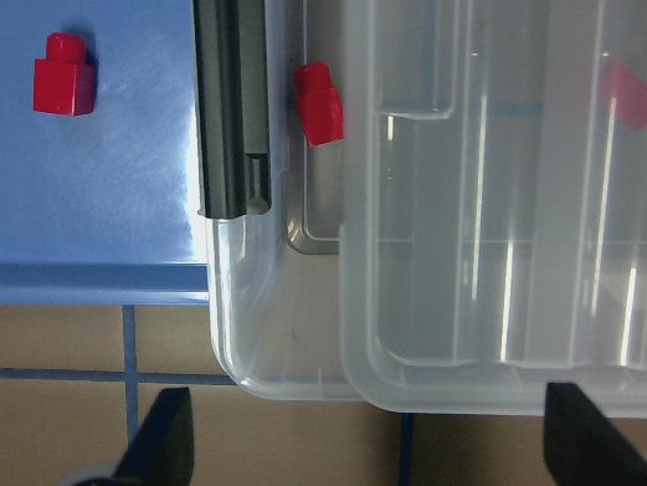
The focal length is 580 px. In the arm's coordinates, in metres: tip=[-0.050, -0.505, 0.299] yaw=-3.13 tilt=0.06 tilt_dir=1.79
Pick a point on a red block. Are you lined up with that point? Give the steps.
Red block: at (63, 91)
Going straight down, the gripper lands at: (333, 197)
Offset right in the image: about -0.194 m
Offset up in the image: about 0.087 m
Image right, in the arm's axes = (cos(yaw), sin(yaw)) = (cos(-3.13), sin(-3.13)) = (-1.000, -0.012)
Image up, in the arm's axes = (-sin(yaw), cos(yaw)) = (0.012, -1.000)
Move = offset right * image right + offset up * image up = -0.194 * (-1.000, -0.012) + 0.087 * (0.012, -1.000) = (0.195, -0.085) m
New position = tip + move = (-0.050, -0.505) + (0.195, -0.085) = (0.145, -0.590) m
Distance to move = sqrt(0.195^2 + (-0.085)^2) = 0.213 m
Lined up (within 0.02 m)? 0.213 >= 0.02, so no
